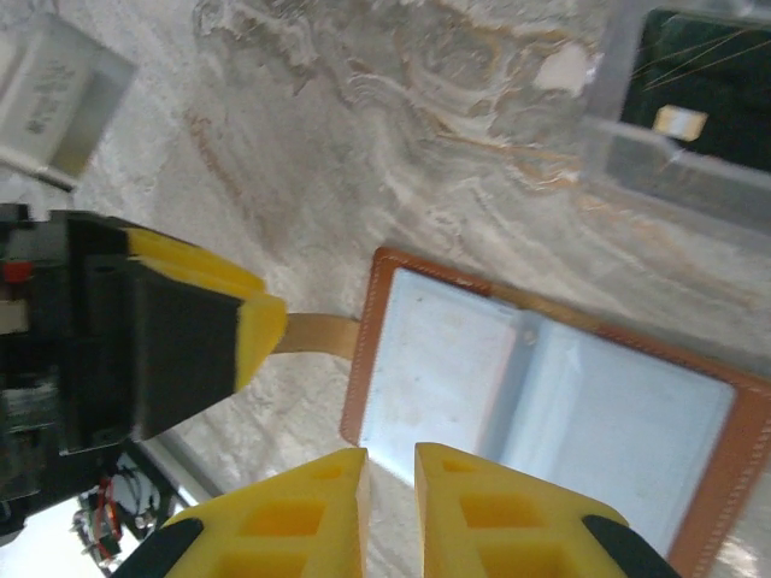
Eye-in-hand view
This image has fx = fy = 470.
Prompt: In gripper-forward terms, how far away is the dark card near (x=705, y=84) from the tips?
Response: 59 millimeters.

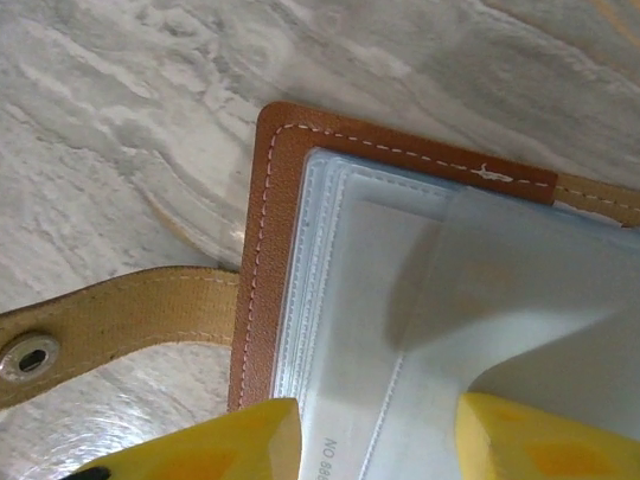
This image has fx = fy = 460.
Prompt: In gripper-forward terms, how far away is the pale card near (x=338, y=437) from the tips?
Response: 10 millimeters.

